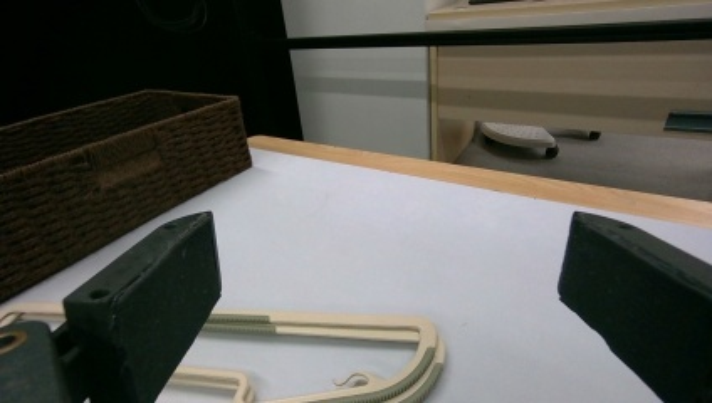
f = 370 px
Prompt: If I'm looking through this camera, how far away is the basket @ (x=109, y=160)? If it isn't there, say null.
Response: 0.426 m

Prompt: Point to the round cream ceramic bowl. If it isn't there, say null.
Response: null

